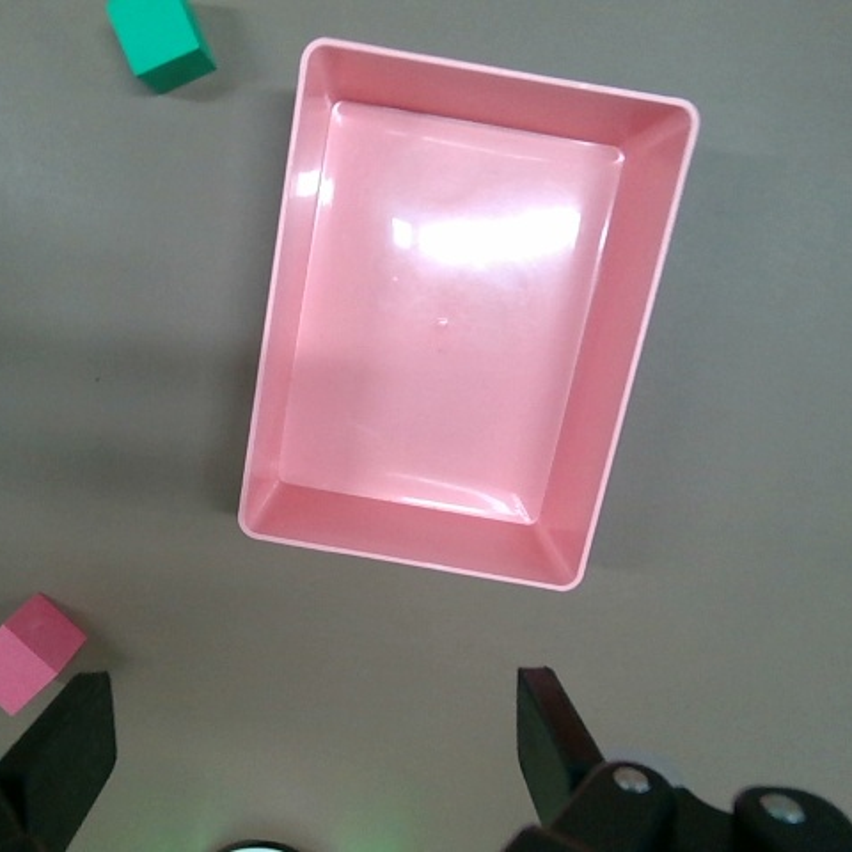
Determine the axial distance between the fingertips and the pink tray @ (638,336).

Around 29.0 centimetres to go.

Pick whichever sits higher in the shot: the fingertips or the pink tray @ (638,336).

In the shot, the pink tray @ (638,336) appears higher than the fingertips.

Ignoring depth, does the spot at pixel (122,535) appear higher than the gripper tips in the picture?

Yes.

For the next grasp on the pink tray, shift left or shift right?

Confirmed: right.

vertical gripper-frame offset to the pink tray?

Offset is 8.7 centimetres up.

